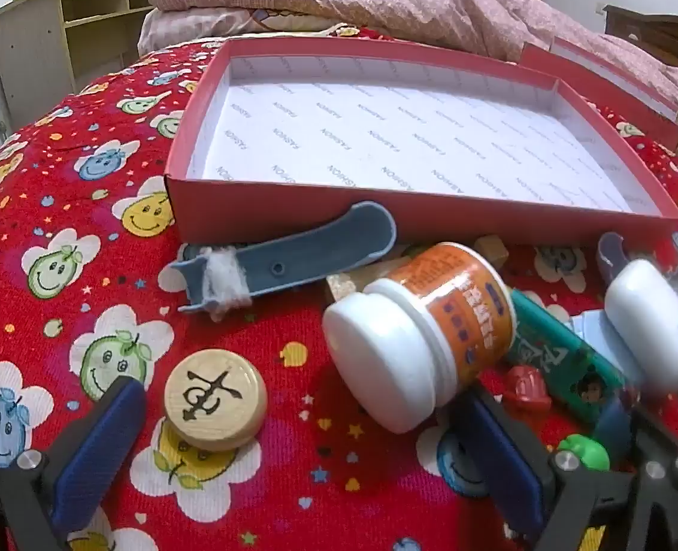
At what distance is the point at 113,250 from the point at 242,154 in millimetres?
80

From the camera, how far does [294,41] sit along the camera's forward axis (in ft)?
0.728

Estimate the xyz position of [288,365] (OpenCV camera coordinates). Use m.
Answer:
(-0.016, 0.028, 0.114)

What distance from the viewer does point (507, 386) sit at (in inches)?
4.32

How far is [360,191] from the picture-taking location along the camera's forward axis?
0.119 meters

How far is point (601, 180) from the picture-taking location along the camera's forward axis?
0.687 ft

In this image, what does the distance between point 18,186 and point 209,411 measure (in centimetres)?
17.9

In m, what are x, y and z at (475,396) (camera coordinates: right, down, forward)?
(0.040, 0.034, 0.096)

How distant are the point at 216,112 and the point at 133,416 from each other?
0.170 m

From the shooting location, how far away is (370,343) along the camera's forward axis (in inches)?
3.20

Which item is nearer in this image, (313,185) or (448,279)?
(448,279)

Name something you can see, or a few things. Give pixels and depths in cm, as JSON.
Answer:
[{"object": "red box", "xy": [215, 202], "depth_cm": 11.9}]

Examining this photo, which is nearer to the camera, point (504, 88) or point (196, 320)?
point (196, 320)

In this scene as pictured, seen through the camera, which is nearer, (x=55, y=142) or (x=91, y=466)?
(x=91, y=466)

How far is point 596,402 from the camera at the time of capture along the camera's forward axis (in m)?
0.101

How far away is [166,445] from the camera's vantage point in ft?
0.300

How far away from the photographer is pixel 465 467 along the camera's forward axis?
0.316ft

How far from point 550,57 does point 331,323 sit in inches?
22.04
